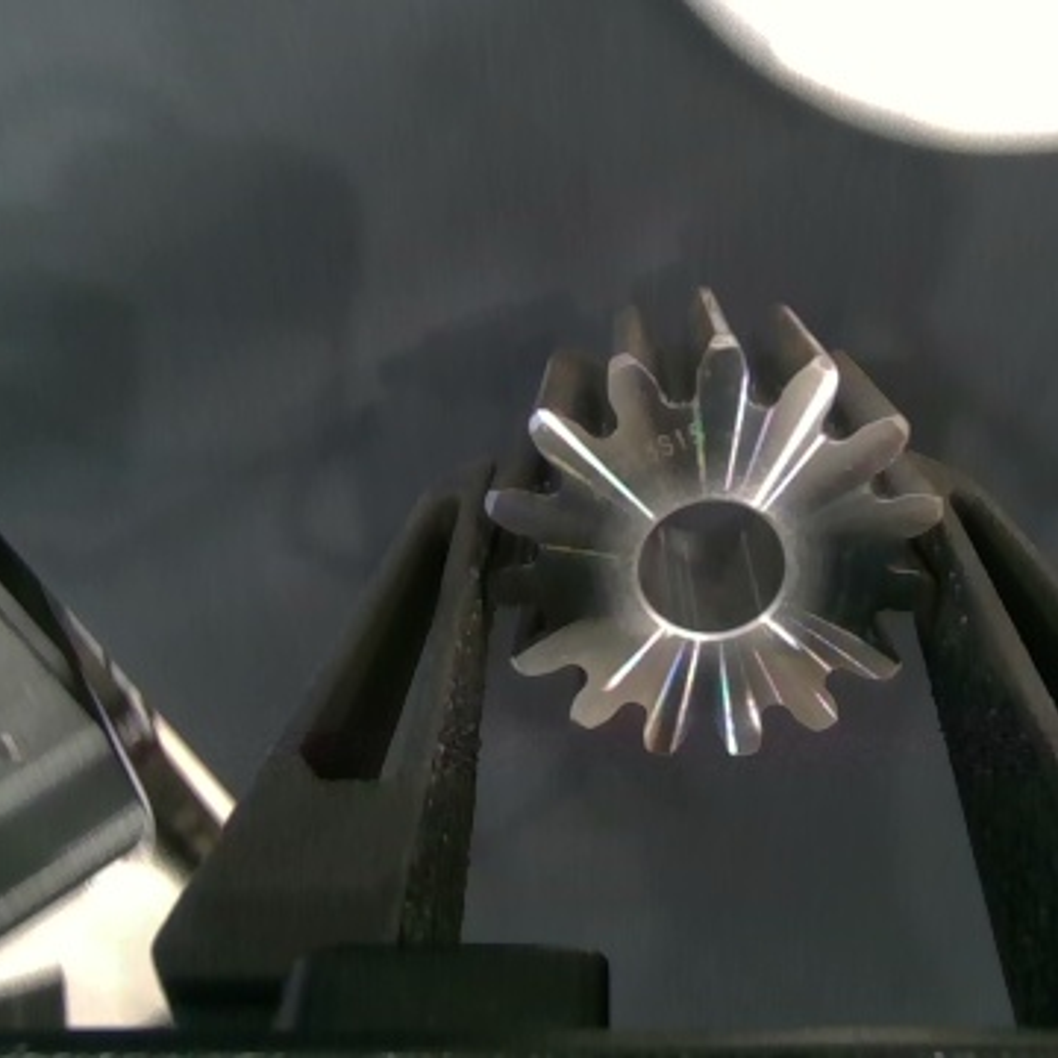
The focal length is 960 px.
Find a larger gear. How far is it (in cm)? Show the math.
Pixel: (721, 603)
Endpoints: (581, 424), (849, 671)
Apparent size = sqrt((849 - 581)**2 + (671 - 424)**2) = 364 px
Actual size ~ 4.2 cm
Depth = focal length * actual size / apparent size = 960 * 4.2 / 364 = 11.1 cm
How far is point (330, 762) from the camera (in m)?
0.080
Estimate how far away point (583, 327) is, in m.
0.163
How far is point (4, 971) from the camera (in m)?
0.306
